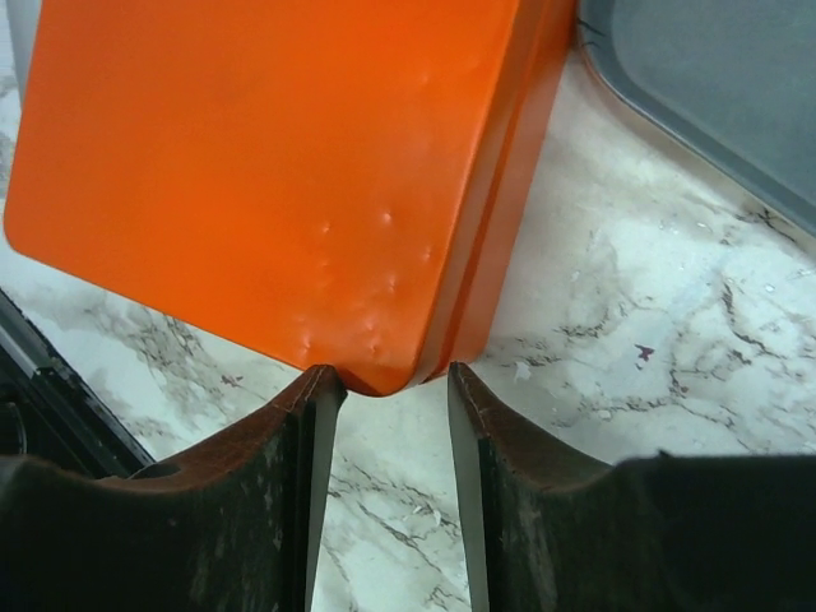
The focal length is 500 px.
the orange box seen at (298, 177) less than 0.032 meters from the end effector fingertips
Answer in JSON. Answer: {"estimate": false}
